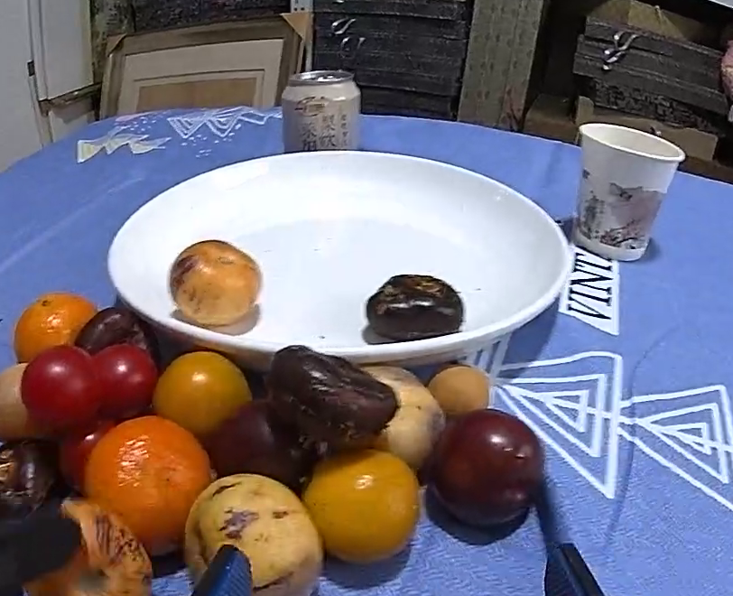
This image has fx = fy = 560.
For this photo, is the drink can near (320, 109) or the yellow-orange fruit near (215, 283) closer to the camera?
yellow-orange fruit
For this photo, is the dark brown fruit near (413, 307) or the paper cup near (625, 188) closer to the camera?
dark brown fruit
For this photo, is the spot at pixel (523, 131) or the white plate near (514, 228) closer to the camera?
white plate near (514, 228)
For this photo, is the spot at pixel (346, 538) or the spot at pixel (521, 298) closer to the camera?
spot at pixel (346, 538)
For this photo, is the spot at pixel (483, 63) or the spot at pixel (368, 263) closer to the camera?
spot at pixel (368, 263)
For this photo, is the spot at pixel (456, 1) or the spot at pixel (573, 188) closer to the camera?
spot at pixel (573, 188)
